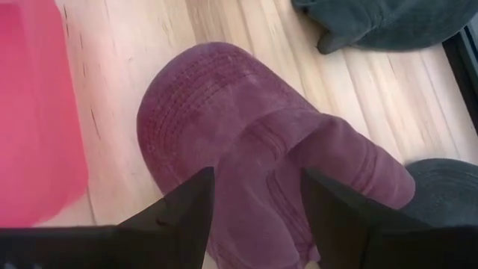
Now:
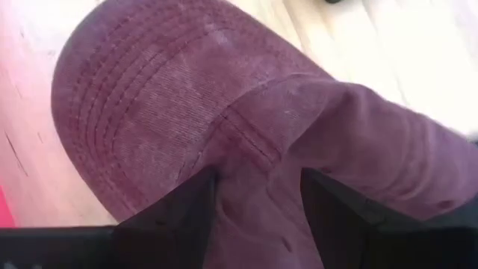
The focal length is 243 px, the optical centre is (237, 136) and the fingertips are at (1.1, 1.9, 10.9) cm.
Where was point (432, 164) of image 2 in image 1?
[375, 177]
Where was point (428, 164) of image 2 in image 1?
[373, 177]
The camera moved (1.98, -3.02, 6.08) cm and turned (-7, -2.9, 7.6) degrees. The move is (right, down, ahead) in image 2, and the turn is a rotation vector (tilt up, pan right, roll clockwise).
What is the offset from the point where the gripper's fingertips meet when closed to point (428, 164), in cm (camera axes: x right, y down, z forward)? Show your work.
Same point in image 1: (373, 177)
Lens distortion: small
Without the rotation = (373, 177) rotated by (7, 2.9, -7.6) degrees = (391, 128)
Disparity in x = 391 - 428 = -37 px
Pixels from centre = 391 - 237 = 154 px
Depth = (focal length * move right - pixels from centre * move ahead) / disparity = (243 * 1.98 - 154 * 6.08) / (-37) = (481.14 - 936.32) / (-37) = -455.18 / (-37) = 12.3 cm
Right of the camera = (x - centre x) * depth / focal length = (428 - 237) * 12.3 / 243 = 9.7 cm
Down from the camera = (y - centre y) * depth / focal length = (164 - 136) * 12.3 / 243 = 1.4 cm
Offset = (right, down, depth) - fingertips = (9.7, 1.4, 12.3) - (1.1, 1.9, 10.9) = (8.6, -0.5, 1.4) cm
If I closed now, would that point be between the fingertips? no
